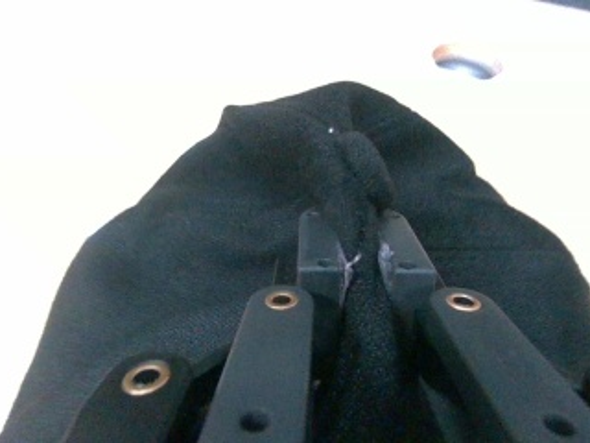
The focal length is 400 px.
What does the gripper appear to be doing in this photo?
It appears to be gripping or handling a piece of dark fabric.
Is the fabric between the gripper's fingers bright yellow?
No, the fabric is dark, close to black.
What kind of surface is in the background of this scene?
A plain, bright white surface
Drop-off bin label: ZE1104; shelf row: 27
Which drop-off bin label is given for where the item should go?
The drop-off bin label is ZE1104.
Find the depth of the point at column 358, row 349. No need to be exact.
8 centimeters.
